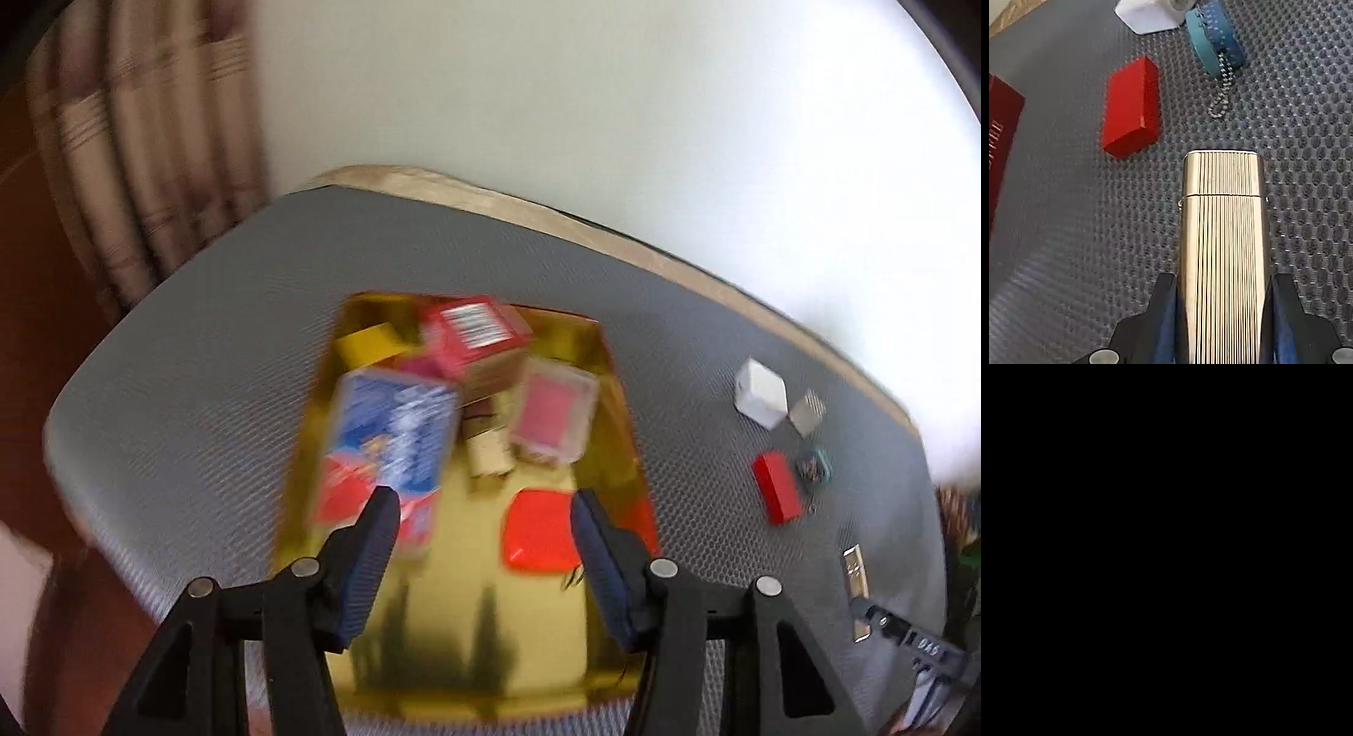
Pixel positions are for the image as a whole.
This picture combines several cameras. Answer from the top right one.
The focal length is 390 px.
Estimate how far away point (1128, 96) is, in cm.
25.0
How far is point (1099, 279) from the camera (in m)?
0.223
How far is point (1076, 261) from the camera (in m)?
0.236
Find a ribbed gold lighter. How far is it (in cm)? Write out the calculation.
Pixel: (1221, 263)
Edges: (1178, 272), (1271, 273)
Size in pixels = √((1271 - 1178)² + (273 - 272)²) = 93 px
Actual size ≈ 2.7 cm
Depth = focal length · actual size / size in pixels = 390 · 2.7 / 93 = 11.3 cm
